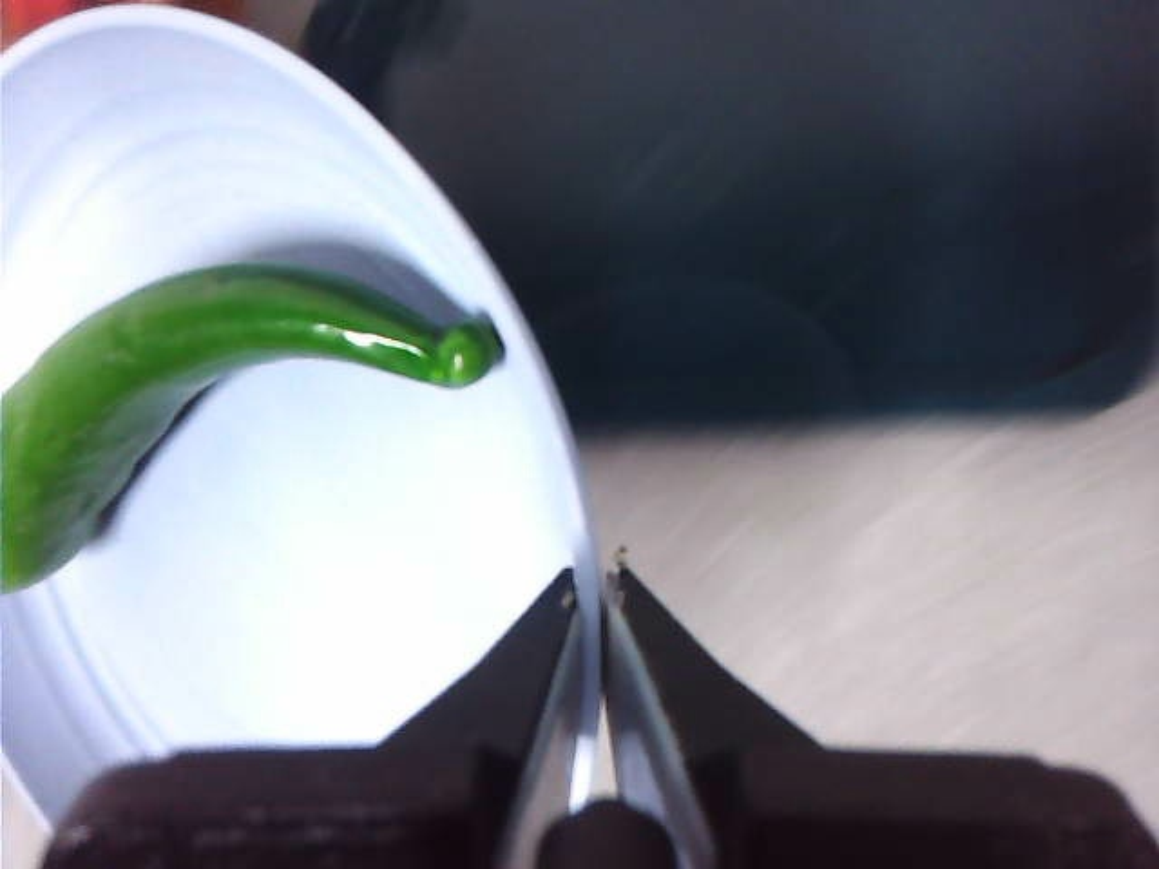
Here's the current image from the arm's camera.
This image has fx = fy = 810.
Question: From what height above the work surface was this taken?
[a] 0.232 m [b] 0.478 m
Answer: [a] 0.232 m

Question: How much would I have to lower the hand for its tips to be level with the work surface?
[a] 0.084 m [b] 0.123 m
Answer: [b] 0.123 m

